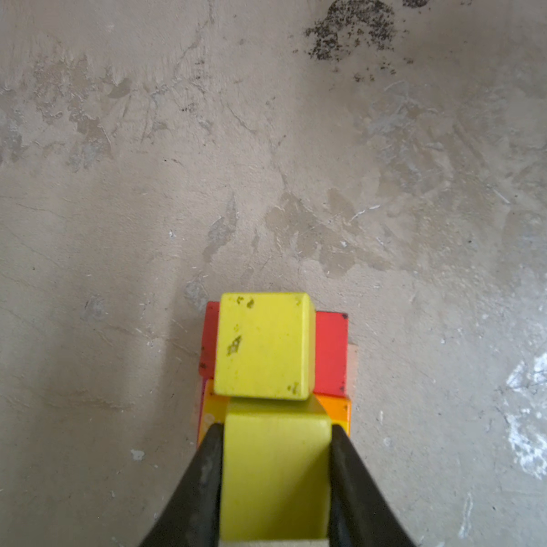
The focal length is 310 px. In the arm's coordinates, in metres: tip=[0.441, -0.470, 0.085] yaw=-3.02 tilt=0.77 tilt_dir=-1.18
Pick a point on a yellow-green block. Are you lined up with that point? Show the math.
Yellow-green block: at (276, 474)
Where the gripper would land if lowered straight down: (272, 447)
Error right in the image ≈ 0.004 m
Error up in the image ≈ -0.003 m
Image right, in the arm's axes = (cos(yaw), sin(yaw)) = (cos(-3.02), sin(-3.02)) = (-0.993, -0.121)
Image up, in the arm's axes = (-sin(yaw), cos(yaw)) = (0.121, -0.993)
Move = error right × image right + error up × image up = 0.004 × (-0.993, -0.121) + (-0.003) × (0.121, -0.993) = (-0.004, 0.002) m
Target = tip + move = (0.441, -0.470) + (-0.004, 0.002) = (0.437, -0.468) m
Distance to move = √((-0.004)² + 0.002²) = 0.004 m
Lined up (within 0.02 m)? 0.004 < 0.02, so yes
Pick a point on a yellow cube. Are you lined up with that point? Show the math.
Yellow cube: at (263, 345)
Where the gripper would land if lowered straight down: (272, 447)
Error right in the image ≈ -0.001 m
Error up in the image ≈ 0.028 m
Image right, in the arm's axes = (cos(yaw), sin(yaw)) = (cos(-3.02), sin(-3.02)) = (-0.993, -0.121)
Image up, in the arm's axes = (-sin(yaw), cos(yaw)) = (0.121, -0.993)
Move = error right × image right + error up × image up = -0.001 × (-0.993, -0.121) + 0.028 × (0.121, -0.993) = (0.004, -0.028) m
Target = tip + move = (0.441, -0.470) + (0.004, -0.028) = (0.445, -0.498) m
Distance to move = √(0.004² + (-0.028)²) = 0.028 m
Lined up (within 0.02 m)? 0.028 ≥ 0.02, so no
